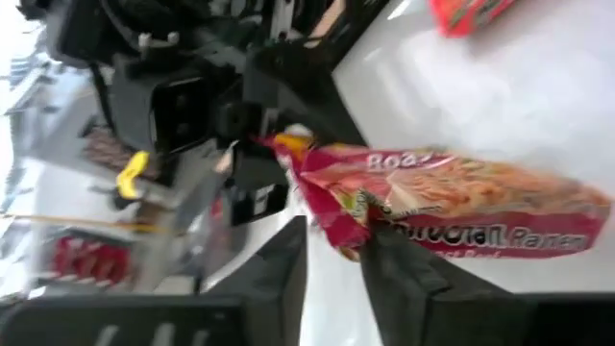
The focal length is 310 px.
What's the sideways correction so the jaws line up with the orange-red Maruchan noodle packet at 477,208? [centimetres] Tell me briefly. I'd say 4.8 centimetres to the right.
